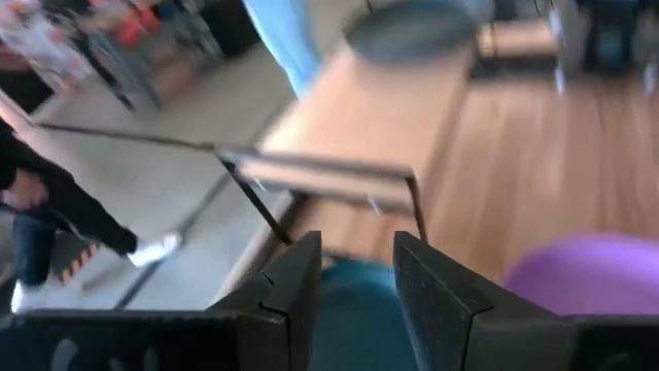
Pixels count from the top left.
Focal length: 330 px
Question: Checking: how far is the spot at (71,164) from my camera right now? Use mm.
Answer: Close to 3038 mm.

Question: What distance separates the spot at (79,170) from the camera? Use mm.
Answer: Depth: 2887 mm.

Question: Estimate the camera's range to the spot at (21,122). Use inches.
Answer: Approximately 166.1 in.

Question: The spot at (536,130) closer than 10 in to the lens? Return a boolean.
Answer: false

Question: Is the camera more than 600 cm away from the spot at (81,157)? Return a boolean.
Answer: false

